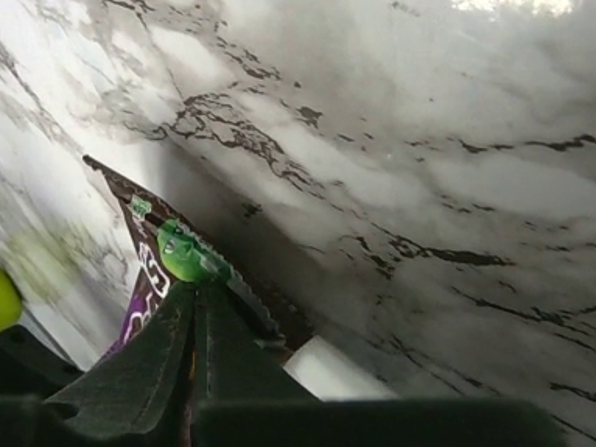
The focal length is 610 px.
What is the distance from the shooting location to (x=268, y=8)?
0.307ft

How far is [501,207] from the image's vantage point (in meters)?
0.083

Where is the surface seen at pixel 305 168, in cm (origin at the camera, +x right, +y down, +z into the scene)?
(0.1, -1.0, 10.9)

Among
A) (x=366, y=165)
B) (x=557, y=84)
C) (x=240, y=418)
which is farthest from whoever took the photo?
(x=366, y=165)

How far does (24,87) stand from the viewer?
201 millimetres

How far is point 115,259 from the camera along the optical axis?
0.752 ft

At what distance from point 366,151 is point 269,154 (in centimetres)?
2.5

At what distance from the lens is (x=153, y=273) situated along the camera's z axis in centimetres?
15.4

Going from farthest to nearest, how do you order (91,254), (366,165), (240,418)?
1. (91,254)
2. (366,165)
3. (240,418)

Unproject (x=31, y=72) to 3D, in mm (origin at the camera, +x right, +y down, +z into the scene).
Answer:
(-86, -49, 188)

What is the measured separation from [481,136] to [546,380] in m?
0.040

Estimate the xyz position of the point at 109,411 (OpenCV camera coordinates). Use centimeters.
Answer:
(-2.2, 2.2, 7.0)

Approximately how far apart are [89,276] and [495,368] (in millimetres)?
215

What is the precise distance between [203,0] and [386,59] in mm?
39

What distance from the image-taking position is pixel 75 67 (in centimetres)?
15.9

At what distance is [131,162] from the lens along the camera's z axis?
0.545 ft

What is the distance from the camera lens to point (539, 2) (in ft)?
0.214

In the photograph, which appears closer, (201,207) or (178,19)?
(178,19)

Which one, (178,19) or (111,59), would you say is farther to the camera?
(111,59)

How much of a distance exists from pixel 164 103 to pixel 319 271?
5.1 centimetres

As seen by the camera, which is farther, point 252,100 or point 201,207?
point 201,207

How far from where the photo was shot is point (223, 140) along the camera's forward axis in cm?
12.5

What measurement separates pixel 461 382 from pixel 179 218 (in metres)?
0.072
